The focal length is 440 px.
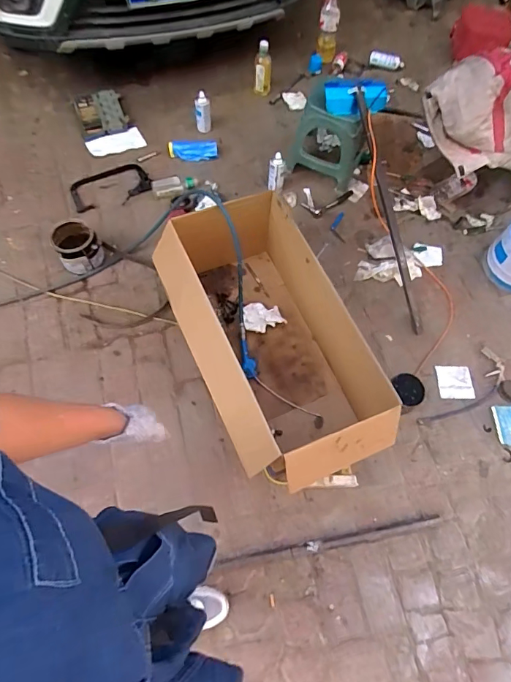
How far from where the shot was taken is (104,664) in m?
0.283

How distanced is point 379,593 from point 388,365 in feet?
2.490

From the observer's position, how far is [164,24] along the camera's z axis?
2024 millimetres

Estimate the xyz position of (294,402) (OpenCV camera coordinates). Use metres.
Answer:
(0.136, 0.213, 1.512)

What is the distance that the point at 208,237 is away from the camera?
1.552 metres

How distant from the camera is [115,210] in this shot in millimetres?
1913

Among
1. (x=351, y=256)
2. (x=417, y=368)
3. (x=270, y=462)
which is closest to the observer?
(x=270, y=462)

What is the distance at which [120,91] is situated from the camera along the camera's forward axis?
85.72 inches

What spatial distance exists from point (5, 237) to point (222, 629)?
165.2 centimetres

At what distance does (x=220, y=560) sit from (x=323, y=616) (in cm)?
33.2

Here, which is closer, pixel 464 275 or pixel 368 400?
pixel 368 400

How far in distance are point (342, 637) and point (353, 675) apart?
8.9 cm

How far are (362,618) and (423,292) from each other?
1.167 m

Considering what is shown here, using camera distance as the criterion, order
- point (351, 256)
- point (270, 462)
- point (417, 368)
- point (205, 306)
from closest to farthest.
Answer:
1. point (270, 462)
2. point (205, 306)
3. point (417, 368)
4. point (351, 256)

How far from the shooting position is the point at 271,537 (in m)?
1.335

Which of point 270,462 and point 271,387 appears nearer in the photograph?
point 270,462

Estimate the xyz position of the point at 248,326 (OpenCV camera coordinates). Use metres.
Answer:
(-0.022, -0.053, 1.605)

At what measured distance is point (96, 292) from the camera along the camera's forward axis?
1.730 m

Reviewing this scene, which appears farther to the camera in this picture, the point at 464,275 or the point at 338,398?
the point at 464,275

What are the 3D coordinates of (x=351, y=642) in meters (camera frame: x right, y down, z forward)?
(0.266, 0.833, 1.198)

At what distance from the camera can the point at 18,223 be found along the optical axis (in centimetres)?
185.5

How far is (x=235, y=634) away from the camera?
1214 mm

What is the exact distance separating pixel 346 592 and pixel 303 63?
2426 millimetres
